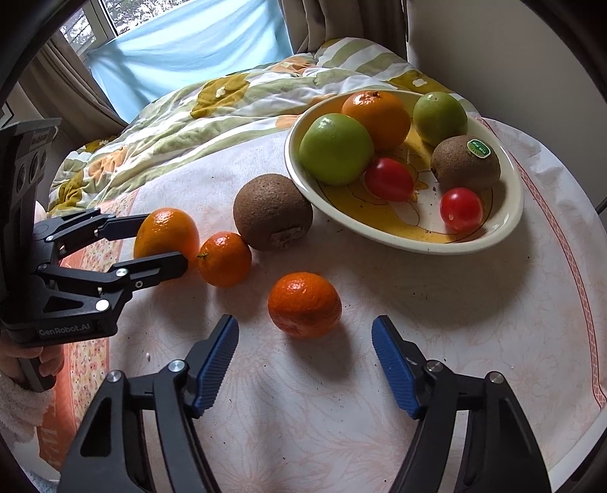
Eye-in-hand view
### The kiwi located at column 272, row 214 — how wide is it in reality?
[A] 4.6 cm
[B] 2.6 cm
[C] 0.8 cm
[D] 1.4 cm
A

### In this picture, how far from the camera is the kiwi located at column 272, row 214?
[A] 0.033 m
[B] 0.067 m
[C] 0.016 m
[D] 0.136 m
D

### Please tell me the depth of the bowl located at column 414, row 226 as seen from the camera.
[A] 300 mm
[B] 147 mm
B

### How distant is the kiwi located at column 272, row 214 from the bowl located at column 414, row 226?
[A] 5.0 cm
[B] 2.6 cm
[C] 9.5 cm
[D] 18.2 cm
C

